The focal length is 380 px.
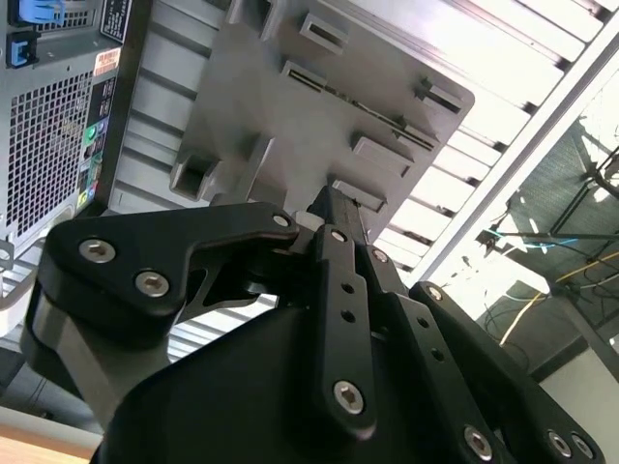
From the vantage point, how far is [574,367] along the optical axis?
1.57 metres

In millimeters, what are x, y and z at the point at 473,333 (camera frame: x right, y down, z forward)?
(47, 30, 108)

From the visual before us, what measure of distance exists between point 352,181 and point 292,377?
308mm

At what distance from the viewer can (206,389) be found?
0.206ft

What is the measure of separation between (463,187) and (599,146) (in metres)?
1.11

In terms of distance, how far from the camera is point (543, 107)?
0.33 m

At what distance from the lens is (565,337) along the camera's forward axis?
1.59 m

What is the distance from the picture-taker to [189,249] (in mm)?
87

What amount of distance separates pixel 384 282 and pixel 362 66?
0.823 ft

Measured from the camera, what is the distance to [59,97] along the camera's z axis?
24.8 centimetres

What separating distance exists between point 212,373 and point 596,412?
6.227 feet

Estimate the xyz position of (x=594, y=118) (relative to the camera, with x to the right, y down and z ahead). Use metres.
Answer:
(0.855, -0.331, 1.131)

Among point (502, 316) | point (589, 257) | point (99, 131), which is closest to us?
point (99, 131)

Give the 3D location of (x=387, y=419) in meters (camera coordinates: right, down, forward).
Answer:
(0.015, 0.036, 0.072)

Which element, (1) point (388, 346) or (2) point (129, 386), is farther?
(1) point (388, 346)

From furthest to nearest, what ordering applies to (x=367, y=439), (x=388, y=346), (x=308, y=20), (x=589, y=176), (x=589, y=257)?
(x=589, y=257)
(x=589, y=176)
(x=308, y=20)
(x=388, y=346)
(x=367, y=439)

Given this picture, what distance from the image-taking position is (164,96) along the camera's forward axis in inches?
13.41

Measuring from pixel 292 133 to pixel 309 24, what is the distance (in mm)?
94

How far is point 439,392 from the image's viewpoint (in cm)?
7.4

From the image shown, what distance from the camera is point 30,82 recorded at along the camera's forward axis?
213 millimetres

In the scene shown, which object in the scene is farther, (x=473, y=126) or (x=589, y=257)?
(x=589, y=257)

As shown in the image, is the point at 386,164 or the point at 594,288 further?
the point at 594,288

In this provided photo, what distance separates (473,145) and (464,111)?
39 mm
